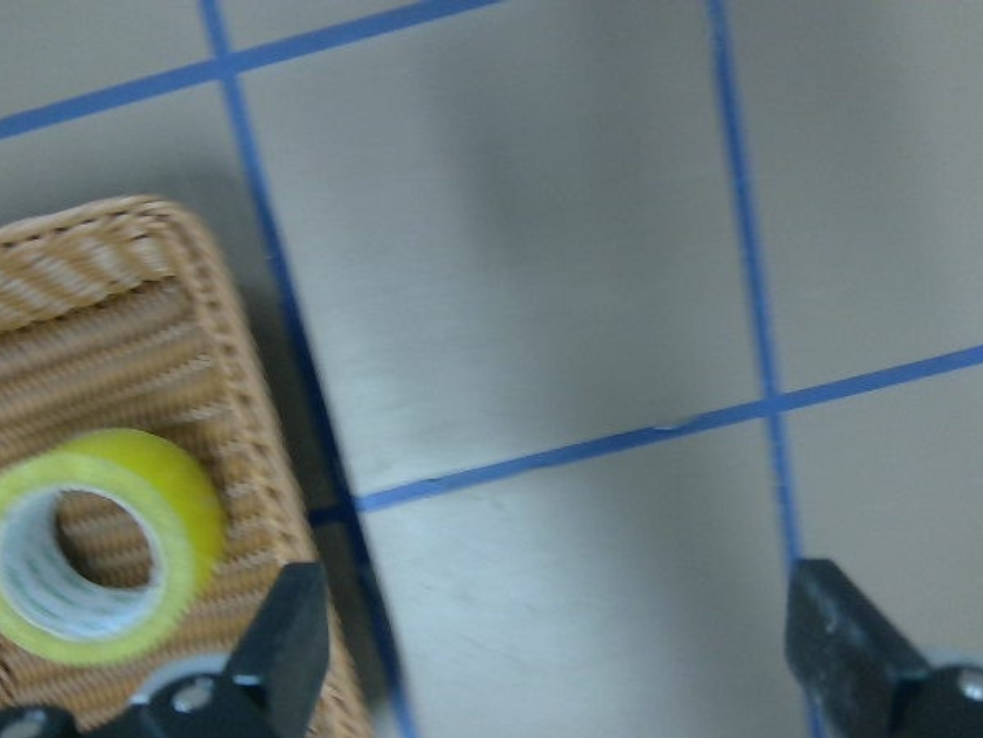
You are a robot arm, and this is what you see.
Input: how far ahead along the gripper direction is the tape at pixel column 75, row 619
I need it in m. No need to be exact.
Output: 0.21 metres
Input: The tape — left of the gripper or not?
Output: Yes
